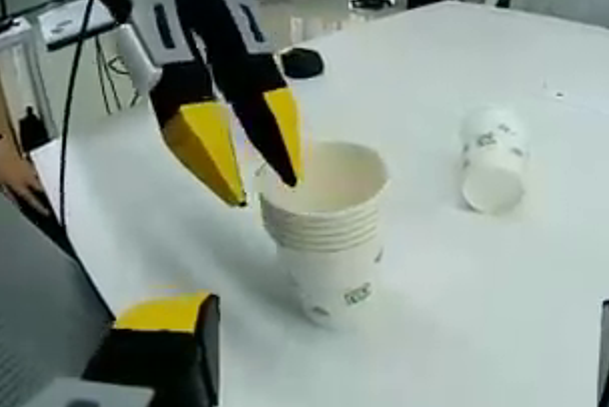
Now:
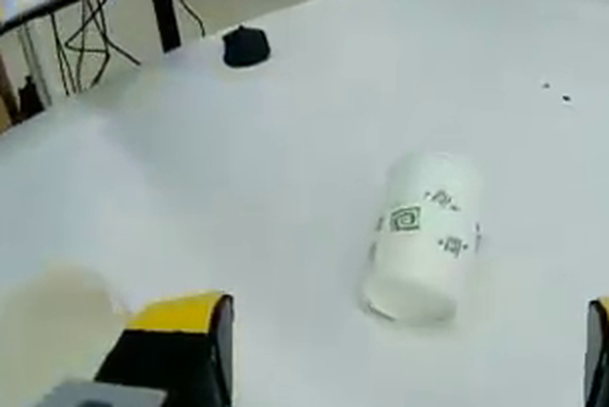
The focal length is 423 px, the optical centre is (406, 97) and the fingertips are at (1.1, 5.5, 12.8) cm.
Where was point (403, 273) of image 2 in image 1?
[492, 167]
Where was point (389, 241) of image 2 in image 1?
[477, 154]
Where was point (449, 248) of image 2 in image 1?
[516, 153]
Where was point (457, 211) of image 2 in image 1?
[515, 135]
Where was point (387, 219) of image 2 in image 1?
[472, 143]
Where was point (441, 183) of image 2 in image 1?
[501, 121]
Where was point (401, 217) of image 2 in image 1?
[483, 138]
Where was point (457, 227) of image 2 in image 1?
[518, 142]
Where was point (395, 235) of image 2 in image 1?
[481, 150]
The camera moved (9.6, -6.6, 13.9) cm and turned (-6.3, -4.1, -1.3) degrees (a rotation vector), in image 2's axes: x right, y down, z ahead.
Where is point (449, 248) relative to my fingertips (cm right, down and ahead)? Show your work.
Match in image 1: (516, 153)
Lens distortion: small
Without the rotation = (516, 153) rotated by (6.3, 4.1, 1.3) degrees = (547, 110)
Shift in y = 110 - 248 = -138 px
Pixels from centre = 110 - 97 = 13 px
Depth = (focal length * move down - pixels from centre * move ahead) / shift = (423 * (-6.6) - 13 * 13.9) / (-138) = (-2791.8 - 180.7) / (-138) = -2972.5 / (-138) = 21.5 cm
Right of the camera ~ 2.3 cm
Down from the camera ~ 8.1 cm
From the fingertips = (right, down, depth) - fingertips = (2.3, 8.1, 21.5) - (1.1, 5.5, 12.8) = (1.2, 2.6, 8.7) cm
Between the fingers? no
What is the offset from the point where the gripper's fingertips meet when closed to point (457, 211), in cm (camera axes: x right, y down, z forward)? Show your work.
Match in image 1: (515, 135)
Lens distortion: small
Without the rotation = (515, 135) rotated by (6.3, 4.1, 1.3) degrees = (547, 92)
Shift in y = 92 - 211 = -119 px
Pixels from centre = 92 - 97 = -5 px
Depth = (focal length * move down - pixels from centre * move ahead) / shift = (423 * (-6.6) - (-5) * 13.9) / (-119) = (-2791.8 - (-69.5)) / (-119) = -2722.3 / (-119) = 22.9 cm
Right of the camera ~ 2.9 cm
Down from the camera ~ 6.4 cm
From the fingertips = (right, down, depth) - fingertips = (2.9, 6.4, 22.9) - (1.1, 5.5, 12.8) = (1.8, 0.9, 10.1) cm
Between the fingers? no
